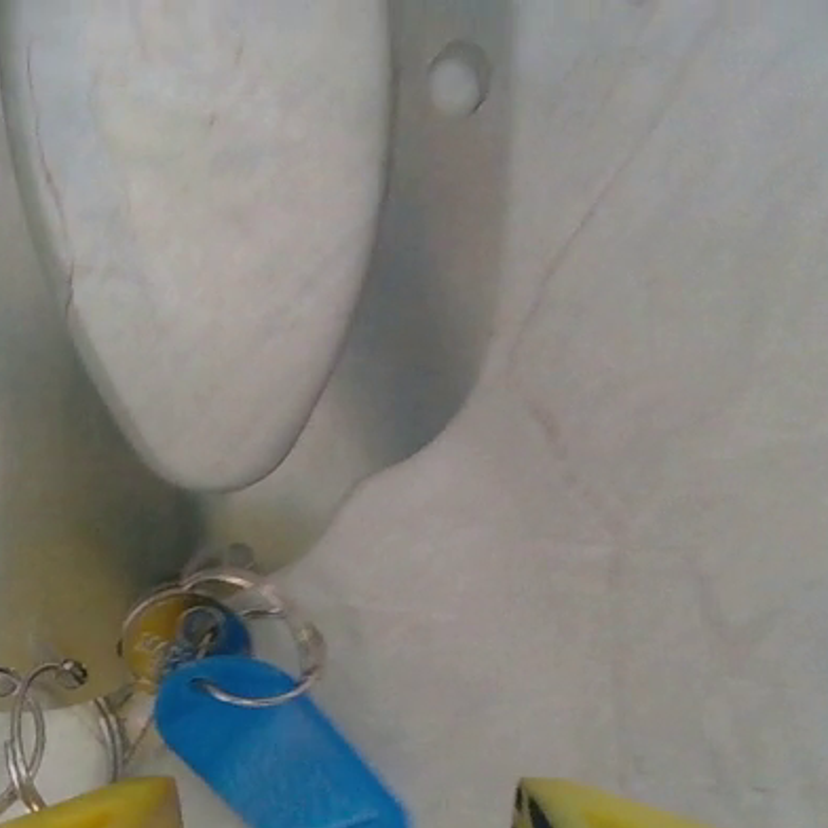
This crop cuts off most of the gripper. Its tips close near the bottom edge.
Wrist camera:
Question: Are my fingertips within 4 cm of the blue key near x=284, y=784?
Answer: Yes

